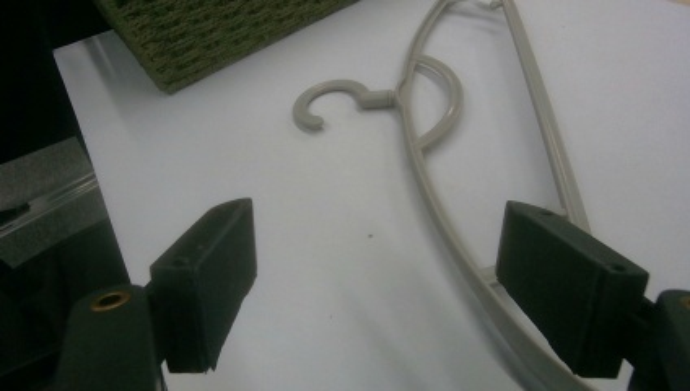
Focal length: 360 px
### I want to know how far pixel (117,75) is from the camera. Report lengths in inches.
Approximately 14.7 inches.

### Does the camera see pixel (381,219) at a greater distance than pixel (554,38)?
No

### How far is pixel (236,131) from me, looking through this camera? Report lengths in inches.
Close to 11.5 inches.

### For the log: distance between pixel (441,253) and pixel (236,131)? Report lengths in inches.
The distance is about 7.5 inches.

